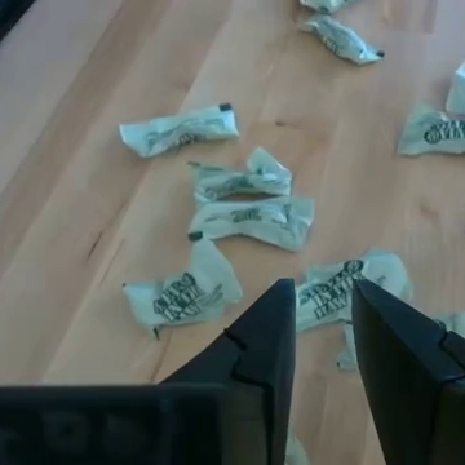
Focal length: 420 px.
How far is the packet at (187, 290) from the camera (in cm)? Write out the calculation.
Real size ≈ 4.6 cm
Edge pixels: (137, 320), (230, 266)
Size in the image = √((230 - 137)² + (320 - 266)²) = 108 px
Depth = focal length × real size / size in the image = 420 × 4.6 / 108 = 17.9 cm
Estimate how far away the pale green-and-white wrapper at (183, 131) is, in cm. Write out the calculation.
Real size ≈ 5.8 cm
Edge pixels: (126, 143), (236, 120)
Size in the image = √((236 - 126)² + (143 - 120)²) = 112 px
Depth = focal length × real size / size in the image = 420 × 5.8 / 112 = 21.8 cm
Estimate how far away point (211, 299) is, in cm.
17.7
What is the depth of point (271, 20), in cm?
27.3
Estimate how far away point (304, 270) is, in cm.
19.0
